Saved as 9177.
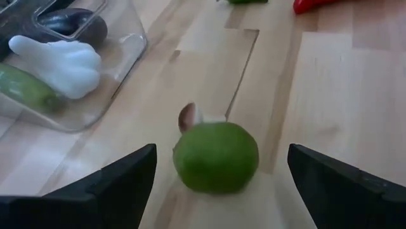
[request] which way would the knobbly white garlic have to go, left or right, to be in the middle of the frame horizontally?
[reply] Right.
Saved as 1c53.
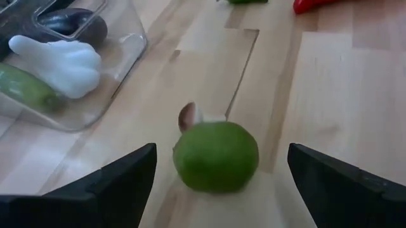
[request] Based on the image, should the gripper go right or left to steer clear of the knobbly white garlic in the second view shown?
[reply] Right.
